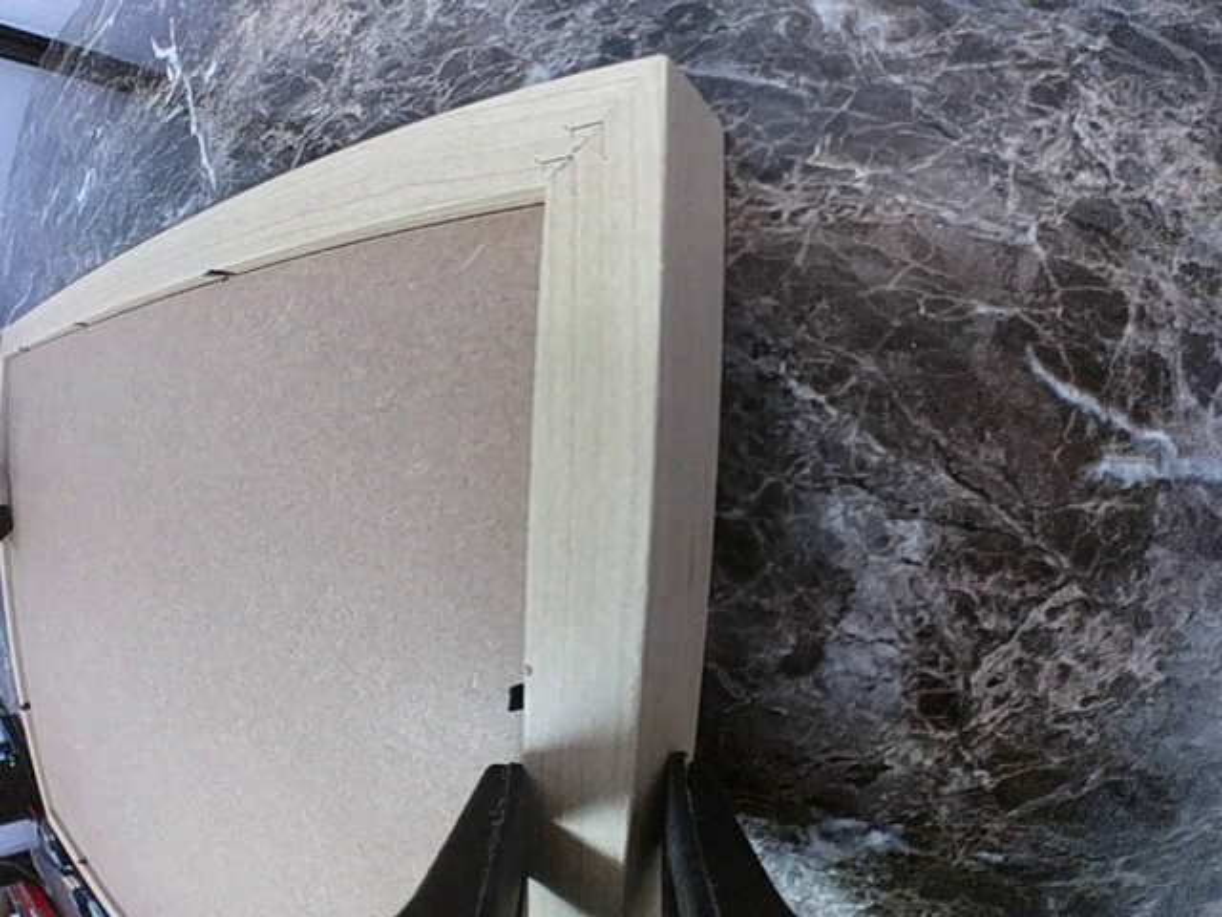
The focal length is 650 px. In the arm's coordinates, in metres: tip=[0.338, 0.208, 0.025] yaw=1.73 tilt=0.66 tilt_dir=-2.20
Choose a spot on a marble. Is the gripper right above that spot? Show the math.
Marble: at (961, 721)
Going straight down, the gripper lands at: (595, 790)
Error right in the image ≈ 0.054 m
Error up in the image ≈ 0.013 m
Image right, in the arm's axes = (cos(yaw), sin(yaw)) = (cos(1.73), sin(1.73)) = (-0.159, 0.987)
Image up, in the arm's axes = (-sin(yaw), cos(yaw)) = (-0.987, -0.159)
Move = error right × image right + error up × image up = 0.054 × (-0.159, 0.987) + 0.013 × (-0.987, -0.159) = (-0.021, 0.051) m
Target = tip + move = (0.338, 0.208) + (-0.021, 0.051) = (0.317, 0.259) m
Length of the move = √((-0.021)² + 0.051²) = 0.055 m
Lined up (within 0.02 m)? 0.055 ≥ 0.02, so no
